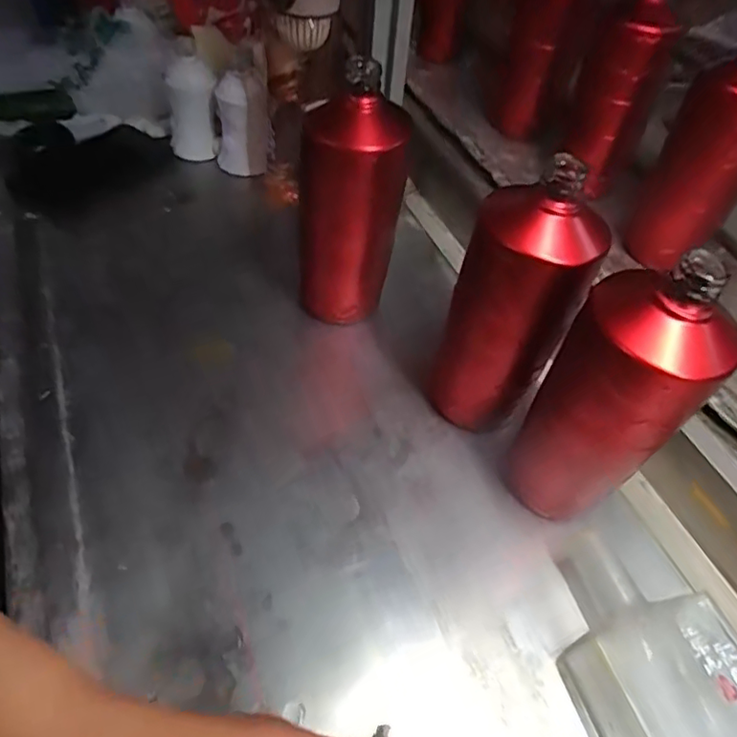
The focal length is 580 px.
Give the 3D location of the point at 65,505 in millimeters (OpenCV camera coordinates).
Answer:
(-206, 93, 393)

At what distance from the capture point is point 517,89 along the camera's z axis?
731 millimetres

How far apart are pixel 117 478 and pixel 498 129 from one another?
628 millimetres

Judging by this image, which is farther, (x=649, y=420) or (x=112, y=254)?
(x=112, y=254)

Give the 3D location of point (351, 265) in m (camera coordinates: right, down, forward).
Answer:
(-0.014, -0.088, 0.494)

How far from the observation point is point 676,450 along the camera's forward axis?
462mm

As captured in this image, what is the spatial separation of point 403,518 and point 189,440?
17.1 centimetres

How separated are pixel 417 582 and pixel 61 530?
9.41 inches

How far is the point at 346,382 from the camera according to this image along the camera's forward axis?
461mm

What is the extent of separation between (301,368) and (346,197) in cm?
13.8

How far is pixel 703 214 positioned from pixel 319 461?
431mm

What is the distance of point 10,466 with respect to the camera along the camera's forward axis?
1.318 feet

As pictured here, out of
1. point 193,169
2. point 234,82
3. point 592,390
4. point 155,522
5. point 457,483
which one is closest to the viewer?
point 592,390

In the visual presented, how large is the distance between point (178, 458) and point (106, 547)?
77mm

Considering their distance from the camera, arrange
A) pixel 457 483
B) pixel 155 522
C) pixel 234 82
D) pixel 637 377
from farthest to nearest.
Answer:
pixel 234 82 > pixel 457 483 > pixel 155 522 > pixel 637 377

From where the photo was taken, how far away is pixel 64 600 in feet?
1.160

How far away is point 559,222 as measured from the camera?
1.148ft

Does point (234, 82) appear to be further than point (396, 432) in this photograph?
Yes

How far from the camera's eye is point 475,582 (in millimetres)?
395

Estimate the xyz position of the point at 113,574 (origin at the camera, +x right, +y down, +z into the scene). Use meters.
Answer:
(-0.161, 0.130, 0.366)

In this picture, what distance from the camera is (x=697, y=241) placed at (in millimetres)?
574

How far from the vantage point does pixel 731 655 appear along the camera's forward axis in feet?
1.085

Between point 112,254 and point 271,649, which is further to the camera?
point 112,254
